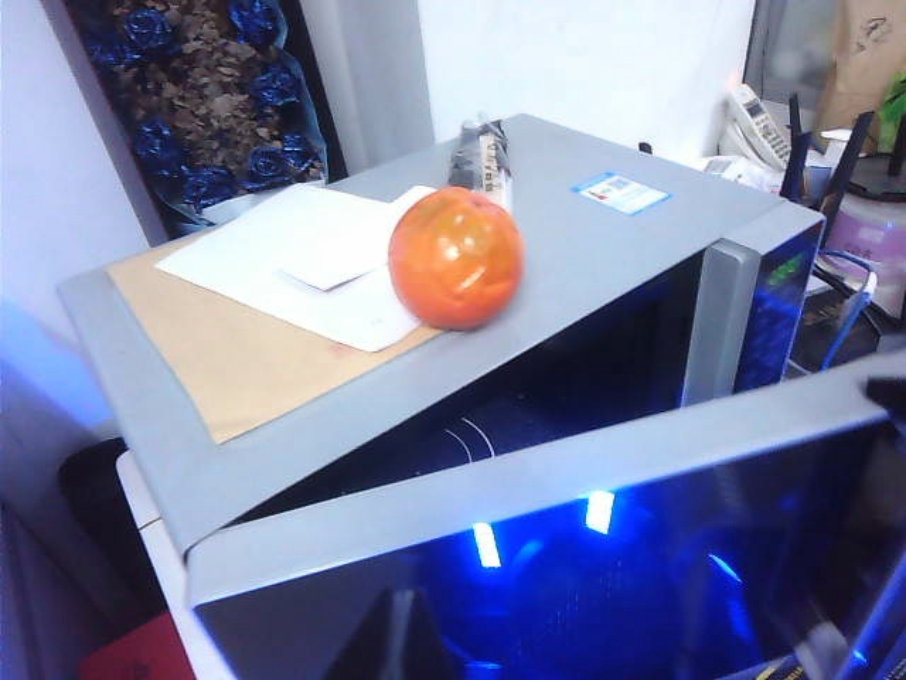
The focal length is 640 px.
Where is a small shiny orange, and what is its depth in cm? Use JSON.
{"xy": [457, 258], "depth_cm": 33.3}
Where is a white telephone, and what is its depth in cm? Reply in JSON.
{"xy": [750, 126], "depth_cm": 101.8}
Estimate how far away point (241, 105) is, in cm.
66.6
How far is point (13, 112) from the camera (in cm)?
66.4
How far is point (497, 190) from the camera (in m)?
0.49
